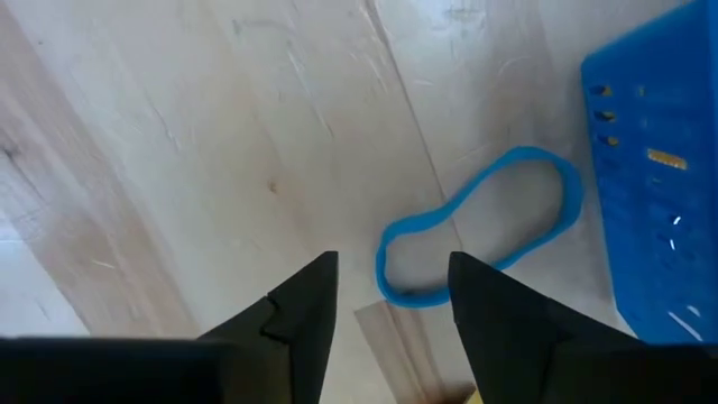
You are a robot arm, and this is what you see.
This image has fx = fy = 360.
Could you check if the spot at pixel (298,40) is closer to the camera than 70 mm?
no

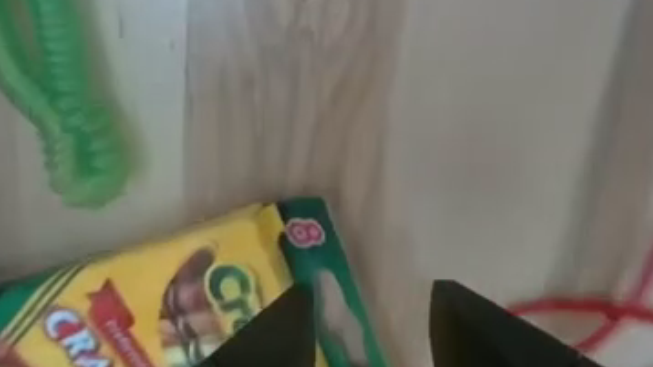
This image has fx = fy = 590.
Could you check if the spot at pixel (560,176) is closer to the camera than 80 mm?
no

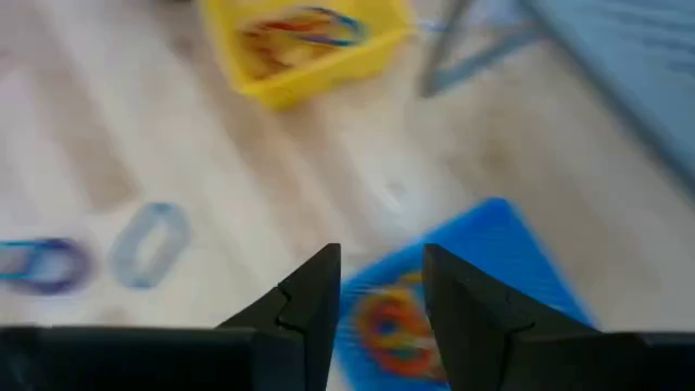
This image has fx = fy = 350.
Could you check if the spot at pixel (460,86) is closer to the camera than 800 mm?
yes

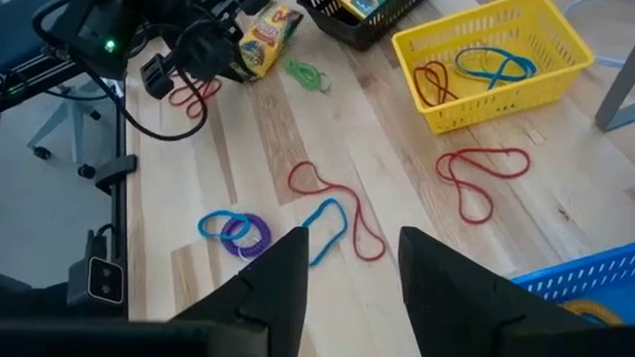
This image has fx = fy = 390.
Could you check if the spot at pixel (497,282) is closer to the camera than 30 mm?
no

